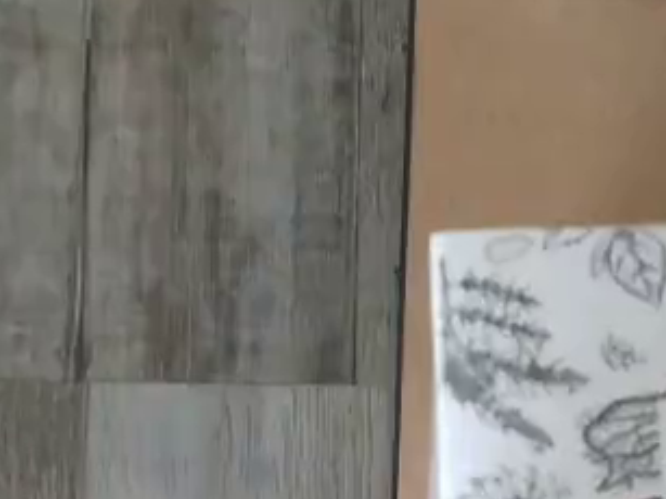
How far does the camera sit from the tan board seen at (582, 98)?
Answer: Maybe 34.3 centimetres.
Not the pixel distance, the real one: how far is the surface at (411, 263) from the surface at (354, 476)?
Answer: 8.9 centimetres
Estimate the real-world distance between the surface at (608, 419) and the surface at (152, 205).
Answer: Close to 29.7 centimetres.
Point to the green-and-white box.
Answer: This photo doesn't show any green-and-white box.
